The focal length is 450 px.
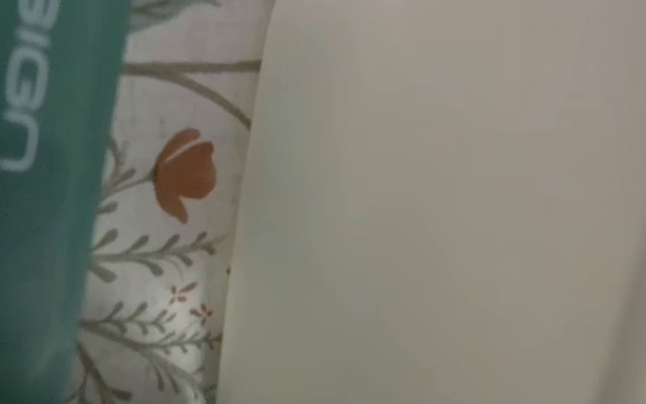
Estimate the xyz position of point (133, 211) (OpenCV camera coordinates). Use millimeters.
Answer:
(-33, 2, 74)

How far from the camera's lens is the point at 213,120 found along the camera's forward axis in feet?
0.27

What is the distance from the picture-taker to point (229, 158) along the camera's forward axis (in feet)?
0.29

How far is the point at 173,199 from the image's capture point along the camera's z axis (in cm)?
8.0

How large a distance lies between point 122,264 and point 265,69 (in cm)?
4.4

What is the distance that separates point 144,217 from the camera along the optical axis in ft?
0.25

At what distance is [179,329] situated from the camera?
87mm

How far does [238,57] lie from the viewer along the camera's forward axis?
0.277 feet

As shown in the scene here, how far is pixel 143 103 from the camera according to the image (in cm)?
7.2

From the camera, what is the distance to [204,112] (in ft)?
0.27

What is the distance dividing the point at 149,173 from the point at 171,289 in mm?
22

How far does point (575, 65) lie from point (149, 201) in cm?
6.1

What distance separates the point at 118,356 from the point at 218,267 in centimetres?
2.5

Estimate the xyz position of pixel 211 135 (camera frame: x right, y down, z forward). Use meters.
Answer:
(-0.021, -0.012, 0.084)

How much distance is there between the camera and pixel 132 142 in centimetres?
7.2

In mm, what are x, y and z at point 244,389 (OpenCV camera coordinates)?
(-16, 36, 92)
